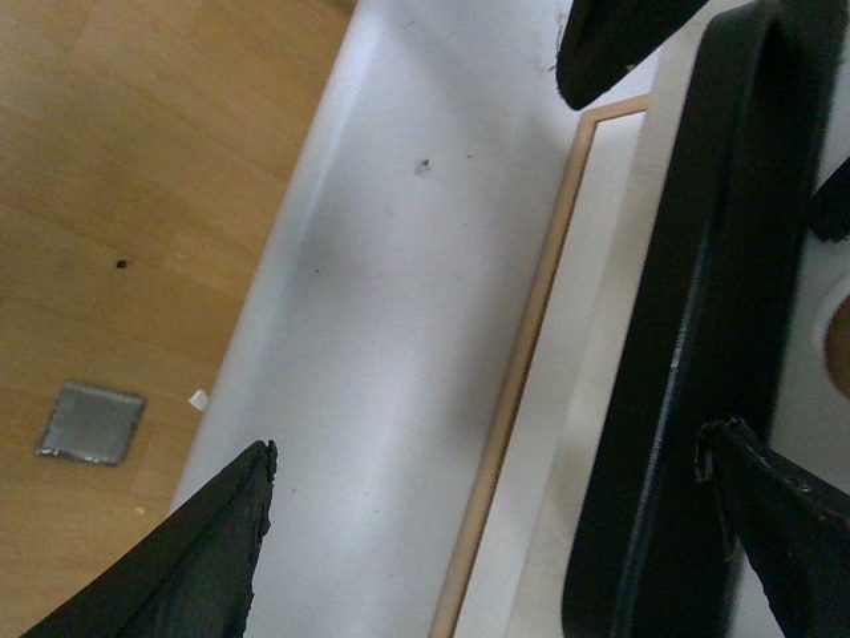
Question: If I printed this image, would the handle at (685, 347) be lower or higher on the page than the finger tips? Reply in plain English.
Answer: The handle at (685, 347) is higher in the image.

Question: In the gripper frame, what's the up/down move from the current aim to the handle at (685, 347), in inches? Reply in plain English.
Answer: Moving 0.5 inches up aligns it.

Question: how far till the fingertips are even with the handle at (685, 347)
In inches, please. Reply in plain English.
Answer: 0.5 inches forward.

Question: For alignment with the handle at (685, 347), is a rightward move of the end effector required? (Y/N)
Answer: Y

